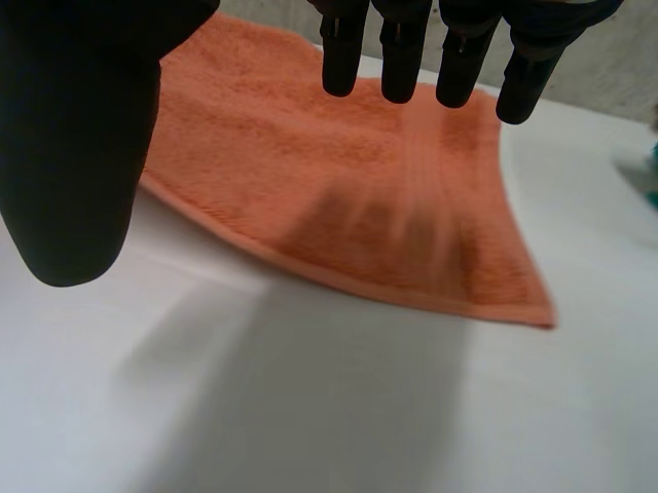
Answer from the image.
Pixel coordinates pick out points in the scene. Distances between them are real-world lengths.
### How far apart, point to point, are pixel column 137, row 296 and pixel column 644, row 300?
10.1 inches.

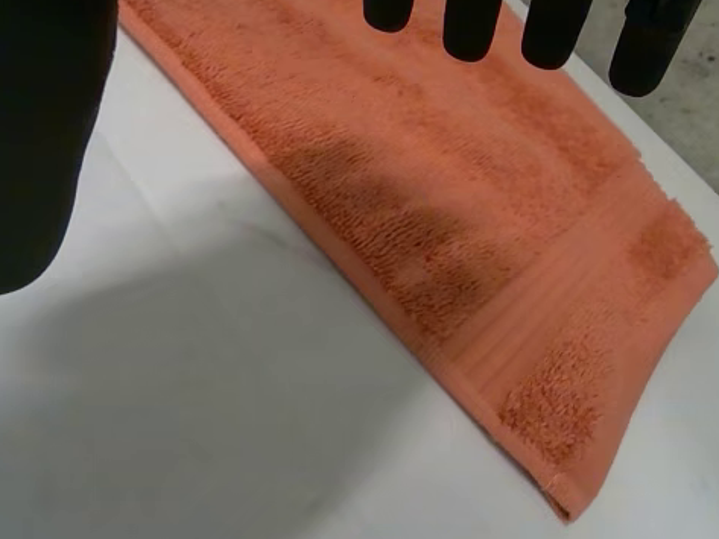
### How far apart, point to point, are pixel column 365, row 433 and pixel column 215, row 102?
5.1 inches.

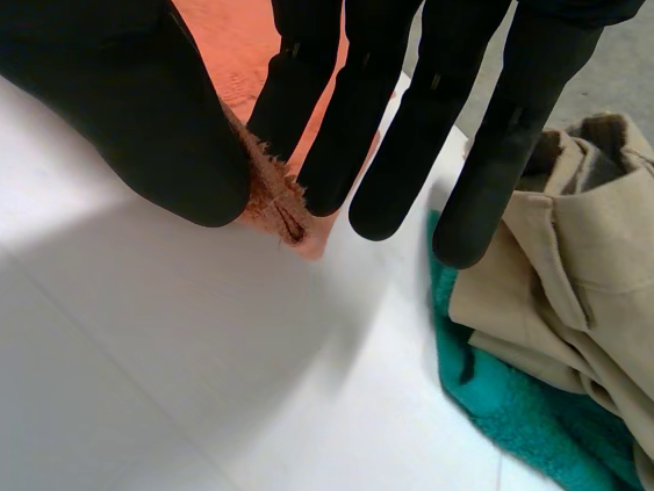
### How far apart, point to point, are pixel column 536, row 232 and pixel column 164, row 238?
5.3 inches.

